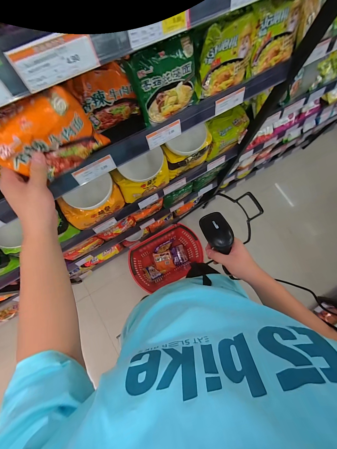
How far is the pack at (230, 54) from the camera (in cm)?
42.5
